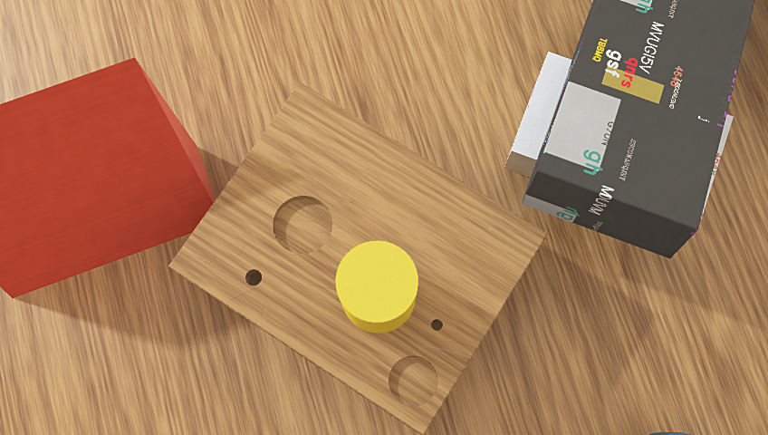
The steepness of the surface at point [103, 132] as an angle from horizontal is 69 degrees.
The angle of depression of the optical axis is 76 degrees.
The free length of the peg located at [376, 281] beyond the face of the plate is 1.5 inches.
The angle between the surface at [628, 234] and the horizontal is 78 degrees.
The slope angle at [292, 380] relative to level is 0 degrees.
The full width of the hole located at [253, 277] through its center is 0.3 inches.
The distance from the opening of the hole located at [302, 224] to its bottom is 0.2 inches.
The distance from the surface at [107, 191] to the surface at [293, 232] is 3.4 inches.
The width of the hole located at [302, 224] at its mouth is 1.0 inches.
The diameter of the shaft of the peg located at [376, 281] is 1.3 inches.
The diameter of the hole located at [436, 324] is 0.2 inches.
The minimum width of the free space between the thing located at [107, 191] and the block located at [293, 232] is 0.3 inches.
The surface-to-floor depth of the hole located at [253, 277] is 0.4 inches.
